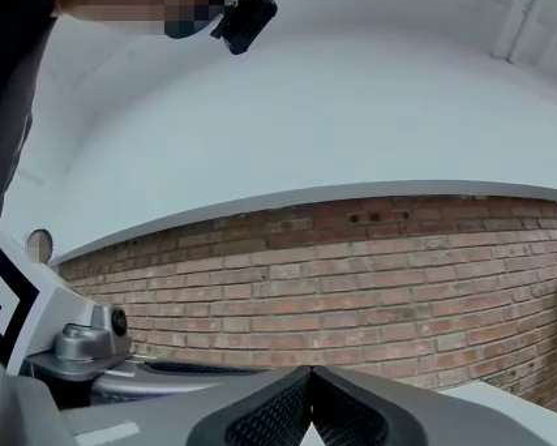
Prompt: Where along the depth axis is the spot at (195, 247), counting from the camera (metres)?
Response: 0.811 m.

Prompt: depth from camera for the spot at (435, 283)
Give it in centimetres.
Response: 49.0 cm.

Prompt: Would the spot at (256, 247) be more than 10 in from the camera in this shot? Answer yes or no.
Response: Yes.

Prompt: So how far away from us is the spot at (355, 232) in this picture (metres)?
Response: 0.642 m.

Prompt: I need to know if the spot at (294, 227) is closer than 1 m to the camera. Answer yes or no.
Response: Yes.

